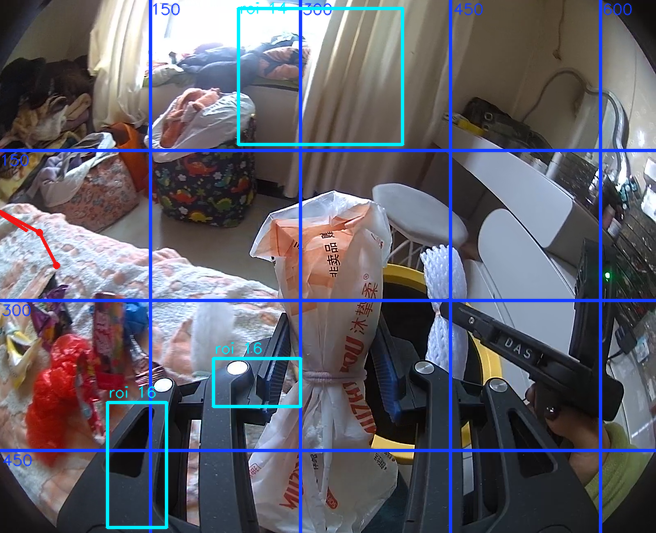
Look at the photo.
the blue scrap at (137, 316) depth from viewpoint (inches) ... 8
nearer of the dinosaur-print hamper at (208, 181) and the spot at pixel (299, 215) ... spot at pixel (299, 215)
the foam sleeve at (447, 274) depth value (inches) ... 9
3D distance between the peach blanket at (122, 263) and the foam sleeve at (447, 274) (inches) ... 15
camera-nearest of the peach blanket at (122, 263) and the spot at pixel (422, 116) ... peach blanket at (122, 263)
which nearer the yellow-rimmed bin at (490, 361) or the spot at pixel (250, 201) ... yellow-rimmed bin at (490, 361)
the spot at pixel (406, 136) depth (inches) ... 41
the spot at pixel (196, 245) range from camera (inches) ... 40
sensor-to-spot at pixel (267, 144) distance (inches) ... 47
